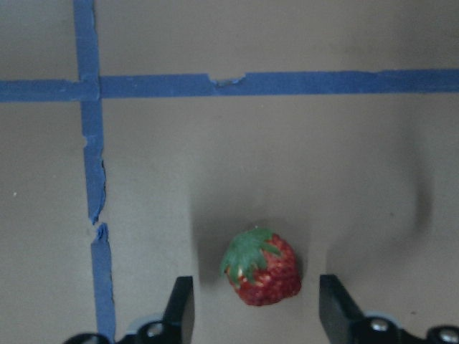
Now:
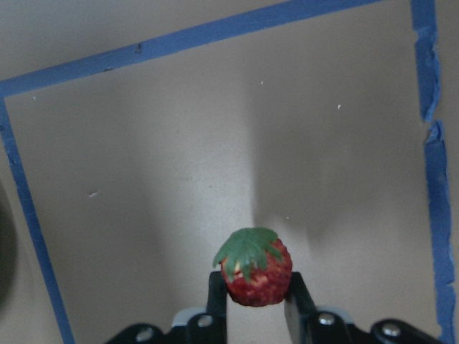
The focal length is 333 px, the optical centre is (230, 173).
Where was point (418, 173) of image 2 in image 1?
[86, 269]
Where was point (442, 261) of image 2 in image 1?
out of view
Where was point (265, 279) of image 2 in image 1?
moved
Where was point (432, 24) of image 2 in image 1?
[99, 133]
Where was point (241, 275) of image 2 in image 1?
moved
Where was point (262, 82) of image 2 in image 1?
out of view
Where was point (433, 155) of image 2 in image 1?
[100, 255]
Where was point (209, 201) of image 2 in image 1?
out of view
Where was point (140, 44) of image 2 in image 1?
out of view
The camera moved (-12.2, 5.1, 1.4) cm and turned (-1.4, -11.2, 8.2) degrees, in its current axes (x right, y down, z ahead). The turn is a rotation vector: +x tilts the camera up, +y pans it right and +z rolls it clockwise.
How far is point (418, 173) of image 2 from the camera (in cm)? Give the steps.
In image 1: (86, 269)
Lens distortion: small
Corrected for the turn = (86, 269) rotated by (1.4, 11.2, -8.2) degrees = (172, 269)
Disparity in x = 172 - 418 = -246 px
Pixels from centre = 172 - 230 = -58 px
Depth = (focal length * move right - pixels from centre * move ahead) / disparity = (333 * (-12.2) - (-58) * 1.4) / (-246) = (-4062.6 - (-81.2)) / (-246) = -3981.4 / (-246) = 16.2 cm
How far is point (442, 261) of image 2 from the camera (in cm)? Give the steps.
In image 1: out of view, so can't triangulate
Depth ~ 16.7 cm
